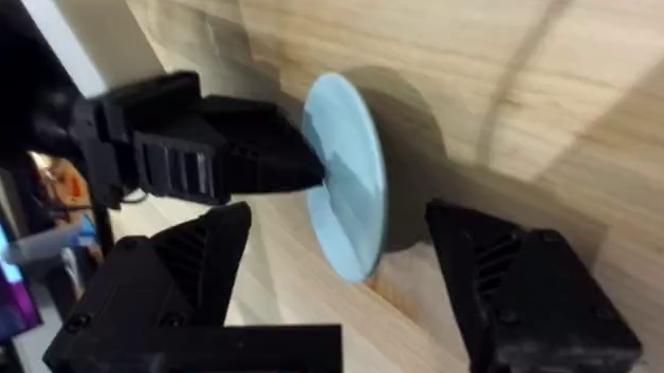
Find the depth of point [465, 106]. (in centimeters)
It's 17.7 centimeters away.
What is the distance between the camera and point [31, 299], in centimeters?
I'd estimate 190.1 centimeters.
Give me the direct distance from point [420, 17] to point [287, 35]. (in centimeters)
~10.0 centimeters
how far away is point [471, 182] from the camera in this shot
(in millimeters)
186 millimeters from the camera.
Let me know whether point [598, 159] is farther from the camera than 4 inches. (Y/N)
Y.
